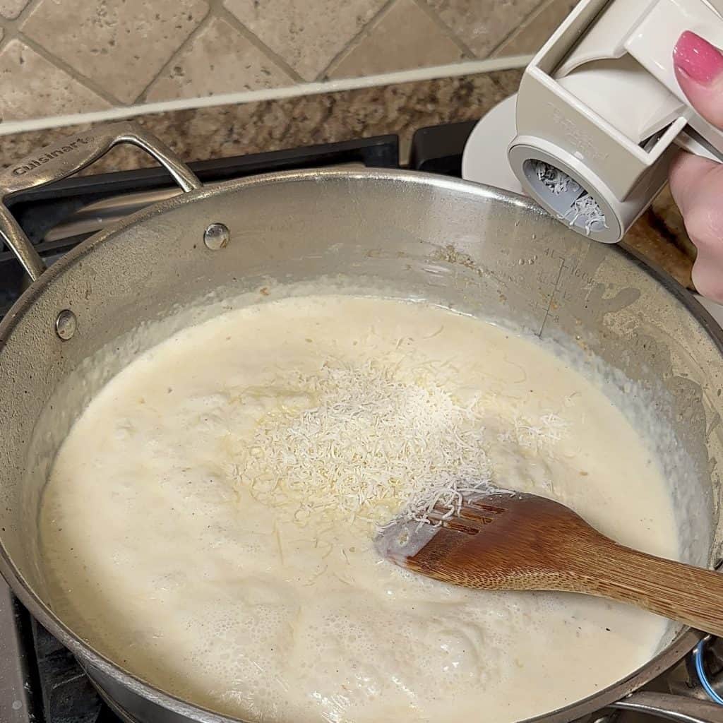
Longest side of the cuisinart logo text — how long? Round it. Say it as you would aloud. four centimetres
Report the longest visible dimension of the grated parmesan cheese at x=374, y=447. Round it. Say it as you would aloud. fourteen centimetres
